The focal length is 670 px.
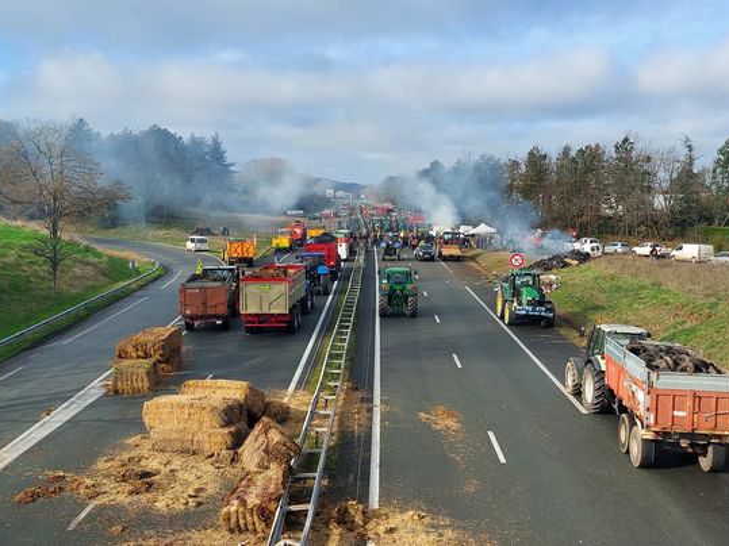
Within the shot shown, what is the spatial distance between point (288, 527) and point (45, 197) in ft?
106

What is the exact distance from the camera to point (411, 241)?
7091 centimetres

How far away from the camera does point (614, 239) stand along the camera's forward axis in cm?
7261

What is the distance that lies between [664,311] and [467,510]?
2035 centimetres

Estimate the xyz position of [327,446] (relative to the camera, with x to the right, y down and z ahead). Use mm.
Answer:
(-762, 3631, 14074)

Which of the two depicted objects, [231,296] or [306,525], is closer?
[306,525]

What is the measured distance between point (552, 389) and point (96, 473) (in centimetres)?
1226

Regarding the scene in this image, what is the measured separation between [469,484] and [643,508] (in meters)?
2.96

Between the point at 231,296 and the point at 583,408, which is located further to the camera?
the point at 231,296

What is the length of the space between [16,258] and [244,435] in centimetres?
3439

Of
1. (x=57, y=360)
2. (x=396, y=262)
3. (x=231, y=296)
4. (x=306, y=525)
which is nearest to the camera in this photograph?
(x=306, y=525)

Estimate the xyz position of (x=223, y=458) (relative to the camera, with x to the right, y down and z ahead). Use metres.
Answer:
(-2.79, 3.69, 13.39)

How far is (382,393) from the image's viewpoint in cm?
1858

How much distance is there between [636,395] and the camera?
13.3m

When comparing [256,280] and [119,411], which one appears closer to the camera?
[119,411]

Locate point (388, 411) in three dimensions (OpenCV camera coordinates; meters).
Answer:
(0.61, 3.49, 16.95)

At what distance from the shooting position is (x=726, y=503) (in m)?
11.7

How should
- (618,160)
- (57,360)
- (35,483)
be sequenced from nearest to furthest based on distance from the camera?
1. (35,483)
2. (57,360)
3. (618,160)

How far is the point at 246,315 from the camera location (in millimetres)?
26320

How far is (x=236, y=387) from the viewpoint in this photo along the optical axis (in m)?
15.6

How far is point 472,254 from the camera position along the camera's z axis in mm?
64386

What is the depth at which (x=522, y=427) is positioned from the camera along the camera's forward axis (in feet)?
51.9

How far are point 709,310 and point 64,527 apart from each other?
24.0 m
